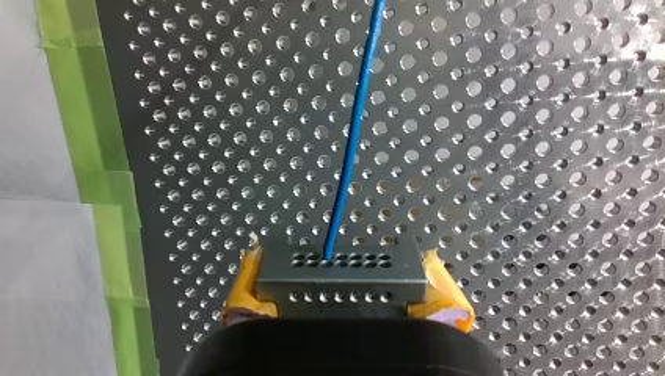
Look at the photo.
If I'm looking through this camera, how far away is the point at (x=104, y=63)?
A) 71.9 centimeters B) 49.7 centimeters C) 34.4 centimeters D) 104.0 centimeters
C
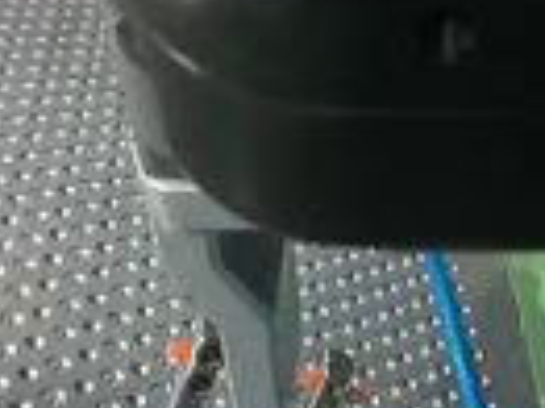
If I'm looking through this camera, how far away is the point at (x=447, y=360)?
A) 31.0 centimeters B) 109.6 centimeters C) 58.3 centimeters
C
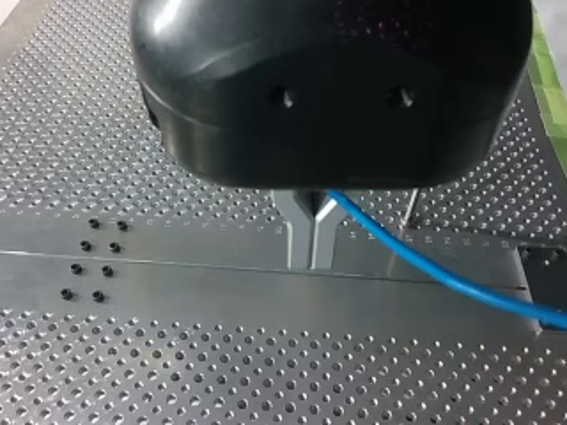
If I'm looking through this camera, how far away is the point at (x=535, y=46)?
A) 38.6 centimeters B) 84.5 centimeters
B
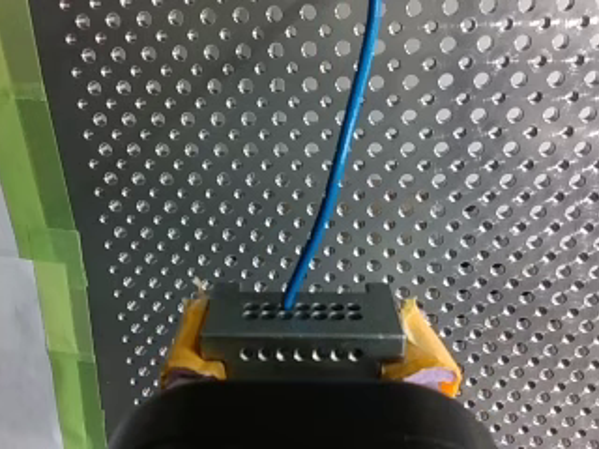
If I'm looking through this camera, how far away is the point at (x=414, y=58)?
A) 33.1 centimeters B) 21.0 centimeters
A
